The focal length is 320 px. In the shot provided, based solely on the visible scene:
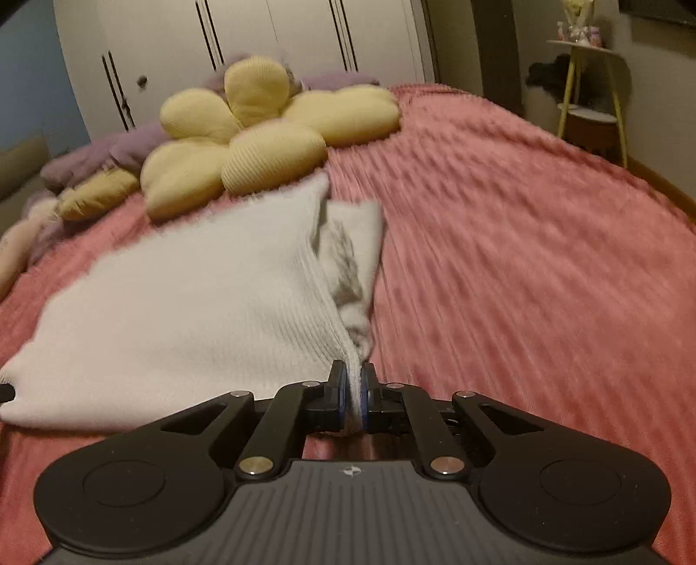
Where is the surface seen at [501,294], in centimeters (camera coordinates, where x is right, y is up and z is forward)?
(8.8, 0.0, 17.7)

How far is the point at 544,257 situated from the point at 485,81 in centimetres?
385.0

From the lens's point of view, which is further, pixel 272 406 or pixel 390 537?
pixel 272 406

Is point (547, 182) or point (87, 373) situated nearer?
point (87, 373)

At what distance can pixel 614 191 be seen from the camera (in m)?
0.232

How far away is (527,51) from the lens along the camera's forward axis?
185.8cm

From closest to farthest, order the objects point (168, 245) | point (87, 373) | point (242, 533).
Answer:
point (242, 533), point (87, 373), point (168, 245)

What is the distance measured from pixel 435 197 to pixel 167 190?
15.09 inches

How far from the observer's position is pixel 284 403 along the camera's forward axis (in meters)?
0.085

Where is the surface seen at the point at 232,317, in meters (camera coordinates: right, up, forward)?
(-0.071, -0.014, 0.183)

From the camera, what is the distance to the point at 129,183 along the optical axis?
2.159 feet

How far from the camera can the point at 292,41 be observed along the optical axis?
1512 millimetres

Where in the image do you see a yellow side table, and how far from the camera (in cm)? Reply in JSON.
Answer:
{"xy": [590, 87], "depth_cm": 128.3}

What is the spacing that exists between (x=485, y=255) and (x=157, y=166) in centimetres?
61.2

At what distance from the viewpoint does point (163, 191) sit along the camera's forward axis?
0.415 m

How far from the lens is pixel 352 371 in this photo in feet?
0.456

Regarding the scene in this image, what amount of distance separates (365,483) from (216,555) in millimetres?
30

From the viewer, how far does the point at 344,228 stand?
0.242 metres
